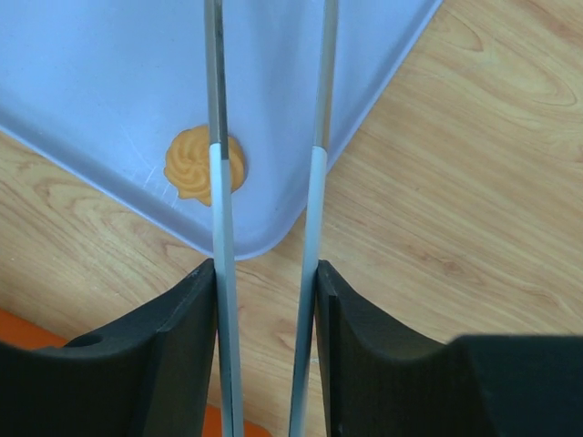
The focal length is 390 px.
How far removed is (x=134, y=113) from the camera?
0.205 meters

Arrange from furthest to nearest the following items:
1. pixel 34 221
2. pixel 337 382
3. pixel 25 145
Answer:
pixel 34 221
pixel 25 145
pixel 337 382

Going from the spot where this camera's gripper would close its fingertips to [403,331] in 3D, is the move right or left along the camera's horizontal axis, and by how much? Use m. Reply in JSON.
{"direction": "right", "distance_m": 0.032}

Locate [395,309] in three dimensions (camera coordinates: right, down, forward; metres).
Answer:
(0.063, 0.055, 0.237)

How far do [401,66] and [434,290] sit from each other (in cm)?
13.0

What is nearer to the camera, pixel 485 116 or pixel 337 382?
pixel 337 382

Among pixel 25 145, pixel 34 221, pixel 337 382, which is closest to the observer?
pixel 337 382

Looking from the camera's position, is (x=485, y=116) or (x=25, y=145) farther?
(x=485, y=116)

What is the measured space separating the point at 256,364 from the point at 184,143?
13.7 centimetres

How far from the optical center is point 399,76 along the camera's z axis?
0.696 ft

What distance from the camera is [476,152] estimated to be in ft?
0.730

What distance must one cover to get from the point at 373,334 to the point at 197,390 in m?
0.051

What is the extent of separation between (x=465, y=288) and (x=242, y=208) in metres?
0.141

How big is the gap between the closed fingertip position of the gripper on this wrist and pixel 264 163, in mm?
81

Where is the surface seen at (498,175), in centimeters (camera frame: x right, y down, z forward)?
(11.9, -2.5, 22.6)

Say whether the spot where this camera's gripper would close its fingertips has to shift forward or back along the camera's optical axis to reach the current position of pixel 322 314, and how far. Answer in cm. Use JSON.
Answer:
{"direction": "back", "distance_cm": 3.9}

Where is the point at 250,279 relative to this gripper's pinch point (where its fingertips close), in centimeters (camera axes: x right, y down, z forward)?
(-1.5, 1.7, 7.9)

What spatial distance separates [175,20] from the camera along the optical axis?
198mm

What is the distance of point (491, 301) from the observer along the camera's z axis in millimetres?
239

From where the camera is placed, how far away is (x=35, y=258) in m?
0.218

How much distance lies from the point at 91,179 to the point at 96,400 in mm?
183

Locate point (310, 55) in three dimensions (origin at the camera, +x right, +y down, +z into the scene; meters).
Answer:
(0.010, -0.086, 0.205)

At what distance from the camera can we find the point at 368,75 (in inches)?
8.20

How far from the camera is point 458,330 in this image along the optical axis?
241mm

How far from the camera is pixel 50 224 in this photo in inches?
8.47

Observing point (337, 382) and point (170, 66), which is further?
point (170, 66)

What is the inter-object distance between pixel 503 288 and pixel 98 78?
25.9cm
